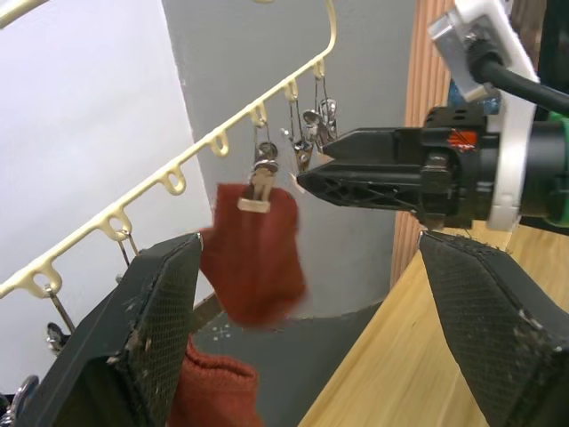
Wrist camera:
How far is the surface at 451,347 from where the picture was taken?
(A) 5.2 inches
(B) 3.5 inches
B
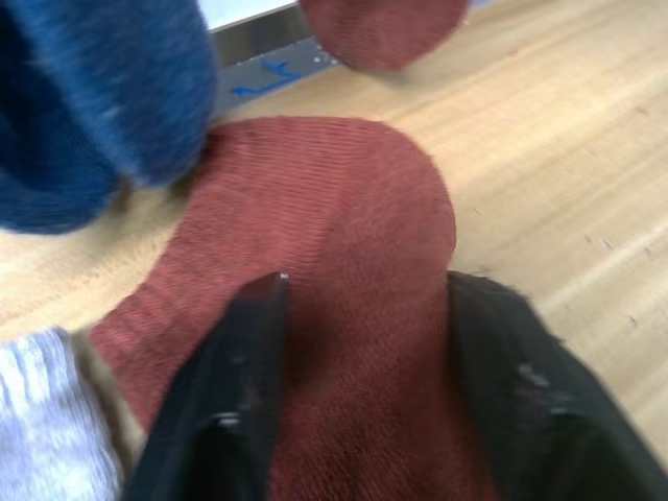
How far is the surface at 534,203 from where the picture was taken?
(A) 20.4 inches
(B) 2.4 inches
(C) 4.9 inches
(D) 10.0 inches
C
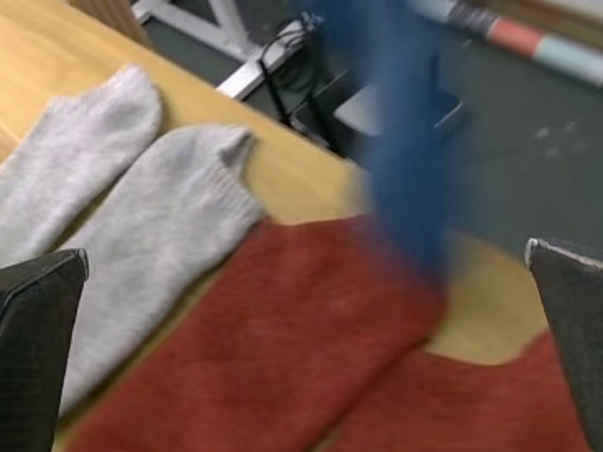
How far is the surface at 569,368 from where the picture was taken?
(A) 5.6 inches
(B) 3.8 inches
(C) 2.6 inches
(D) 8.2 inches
B
